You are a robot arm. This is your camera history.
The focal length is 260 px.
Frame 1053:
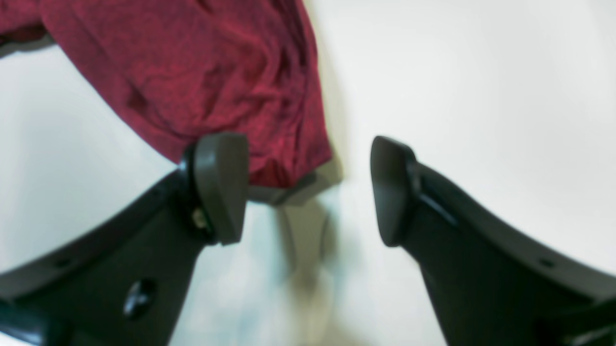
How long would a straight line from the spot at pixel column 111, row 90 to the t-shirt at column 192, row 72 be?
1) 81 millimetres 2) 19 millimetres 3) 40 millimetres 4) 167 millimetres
3) 40 millimetres
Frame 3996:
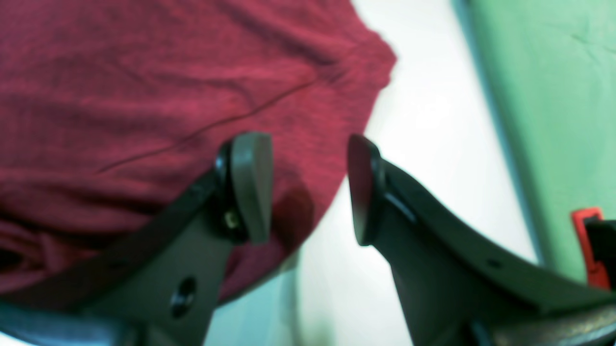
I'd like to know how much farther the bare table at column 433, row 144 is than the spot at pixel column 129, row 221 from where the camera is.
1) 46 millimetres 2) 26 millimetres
1) 46 millimetres
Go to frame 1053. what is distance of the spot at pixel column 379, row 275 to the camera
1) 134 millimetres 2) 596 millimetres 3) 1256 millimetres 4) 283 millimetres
1) 134 millimetres
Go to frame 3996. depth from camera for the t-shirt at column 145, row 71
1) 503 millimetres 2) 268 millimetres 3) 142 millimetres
3) 142 millimetres
